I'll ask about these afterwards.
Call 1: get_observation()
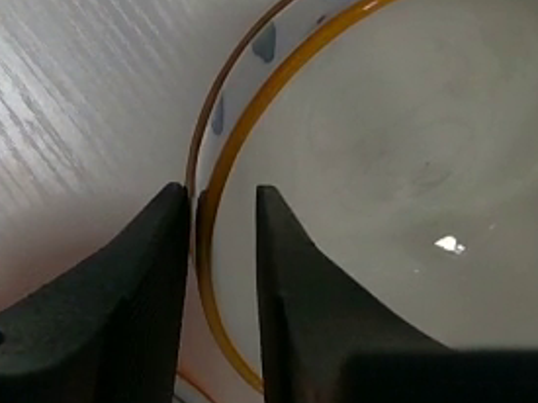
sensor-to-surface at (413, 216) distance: 19.2 centimeters
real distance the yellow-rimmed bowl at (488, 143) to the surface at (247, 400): 10.9 centimeters
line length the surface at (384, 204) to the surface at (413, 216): 0.9 centimeters
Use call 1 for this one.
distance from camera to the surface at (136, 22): 21.9 centimeters
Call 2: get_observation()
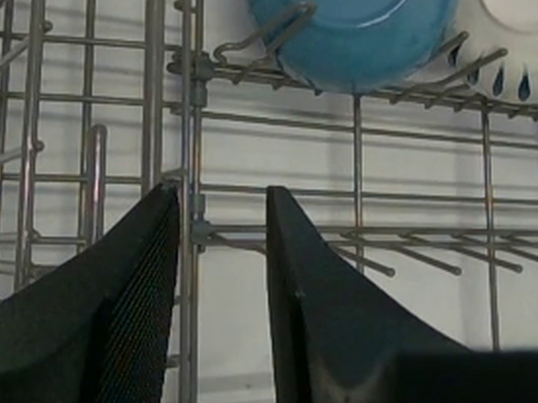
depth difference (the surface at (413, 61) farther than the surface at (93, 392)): 30.2 centimeters
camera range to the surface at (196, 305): 42.3 centimeters
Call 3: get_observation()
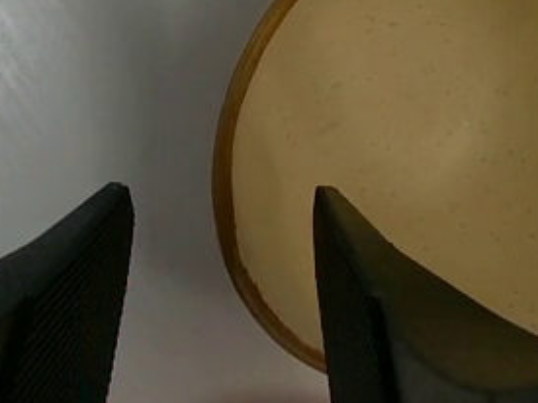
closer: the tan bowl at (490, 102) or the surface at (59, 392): The surface at (59, 392)
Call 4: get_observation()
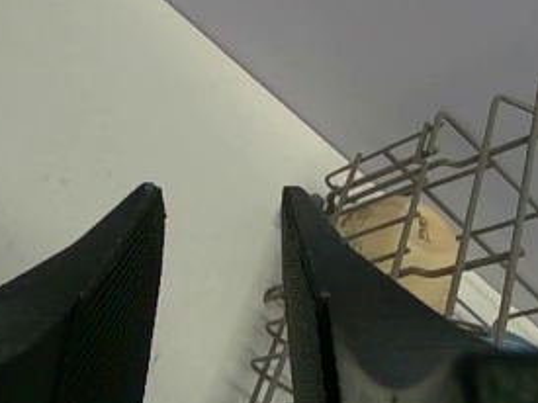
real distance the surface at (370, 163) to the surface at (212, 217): 16.9 centimeters
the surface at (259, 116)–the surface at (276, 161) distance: 4.2 centimeters
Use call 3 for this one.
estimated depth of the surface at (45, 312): 9.2 centimeters
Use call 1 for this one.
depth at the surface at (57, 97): 22.3 centimeters
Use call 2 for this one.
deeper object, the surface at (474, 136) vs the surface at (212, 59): The surface at (474, 136)
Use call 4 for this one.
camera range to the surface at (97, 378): 8.8 centimeters
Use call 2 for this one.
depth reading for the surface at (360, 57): 37.8 centimeters
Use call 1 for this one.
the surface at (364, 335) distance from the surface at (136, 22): 16.1 centimeters
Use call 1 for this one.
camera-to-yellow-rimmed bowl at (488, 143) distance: 18.6 centimeters
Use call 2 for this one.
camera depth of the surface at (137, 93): 41.2 centimeters
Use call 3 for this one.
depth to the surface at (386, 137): 21.1 centimeters
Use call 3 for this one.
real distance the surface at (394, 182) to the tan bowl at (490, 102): 3.4 centimeters
